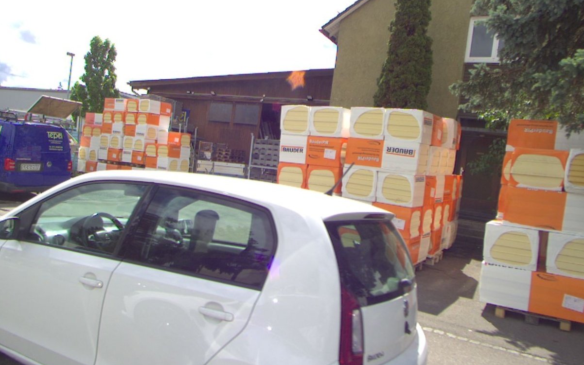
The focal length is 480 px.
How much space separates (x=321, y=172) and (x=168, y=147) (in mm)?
10695

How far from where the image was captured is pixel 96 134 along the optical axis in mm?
19474

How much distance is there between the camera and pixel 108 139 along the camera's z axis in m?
19.0

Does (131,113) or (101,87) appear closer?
(131,113)

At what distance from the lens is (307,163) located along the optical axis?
841 cm

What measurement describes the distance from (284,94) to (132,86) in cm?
986

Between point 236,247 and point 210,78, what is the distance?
21.7 m

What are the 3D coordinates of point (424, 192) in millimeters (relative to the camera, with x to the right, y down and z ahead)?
(2116, 146, 7833)

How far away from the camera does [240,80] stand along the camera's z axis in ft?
77.9

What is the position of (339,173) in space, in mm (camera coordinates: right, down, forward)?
(773, -154, 8107)

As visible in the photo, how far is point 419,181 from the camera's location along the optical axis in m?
7.59

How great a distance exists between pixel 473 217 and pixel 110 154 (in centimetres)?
1356

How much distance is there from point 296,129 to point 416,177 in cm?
223

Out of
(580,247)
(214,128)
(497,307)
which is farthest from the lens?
(214,128)

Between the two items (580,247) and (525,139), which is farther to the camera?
(525,139)

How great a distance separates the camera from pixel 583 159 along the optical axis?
18.9ft

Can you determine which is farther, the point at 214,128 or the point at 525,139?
the point at 214,128

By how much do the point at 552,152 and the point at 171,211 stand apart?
6.38 meters

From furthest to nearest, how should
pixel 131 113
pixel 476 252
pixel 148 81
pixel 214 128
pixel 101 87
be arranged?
pixel 101 87, pixel 148 81, pixel 214 128, pixel 131 113, pixel 476 252

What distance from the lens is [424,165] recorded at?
25.4ft

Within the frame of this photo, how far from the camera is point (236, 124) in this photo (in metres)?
23.8

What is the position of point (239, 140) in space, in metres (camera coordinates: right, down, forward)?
(-2.64, -2.01, 23.68)

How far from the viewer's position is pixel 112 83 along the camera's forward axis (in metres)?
37.9
